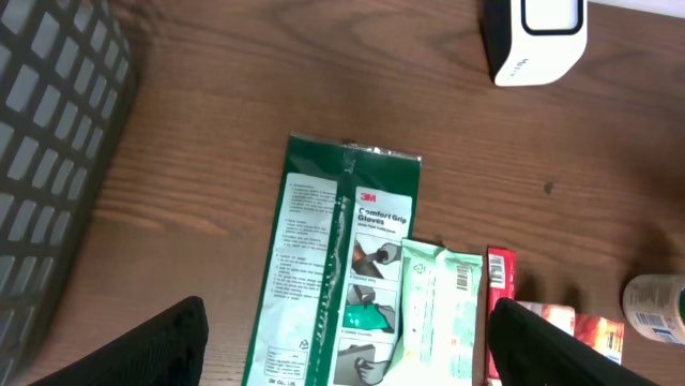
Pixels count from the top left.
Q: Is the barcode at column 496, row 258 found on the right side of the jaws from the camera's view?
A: Yes
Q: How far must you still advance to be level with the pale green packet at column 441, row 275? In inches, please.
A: 7.5 inches
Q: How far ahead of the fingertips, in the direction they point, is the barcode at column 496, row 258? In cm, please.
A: 21.9 centimetres
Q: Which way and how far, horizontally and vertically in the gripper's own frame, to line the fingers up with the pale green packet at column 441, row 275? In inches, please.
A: 3.6 inches right, then 5.6 inches down
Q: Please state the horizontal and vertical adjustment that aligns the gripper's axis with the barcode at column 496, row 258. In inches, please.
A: 6.1 inches right, then 5.7 inches down
